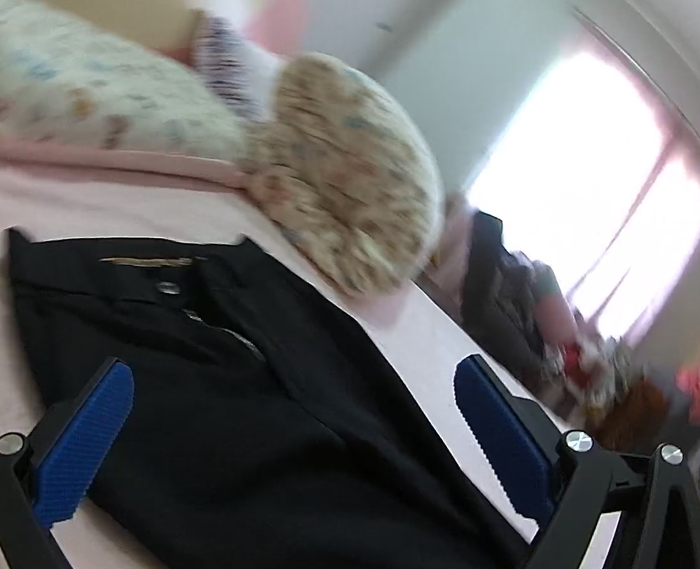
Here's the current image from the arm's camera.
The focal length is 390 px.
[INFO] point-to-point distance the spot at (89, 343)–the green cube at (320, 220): can't see any green cube
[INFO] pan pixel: no pan visible
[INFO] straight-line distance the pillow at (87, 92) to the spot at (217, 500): 0.396 m
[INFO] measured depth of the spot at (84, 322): 0.206 m
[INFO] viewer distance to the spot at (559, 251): 2.245 m
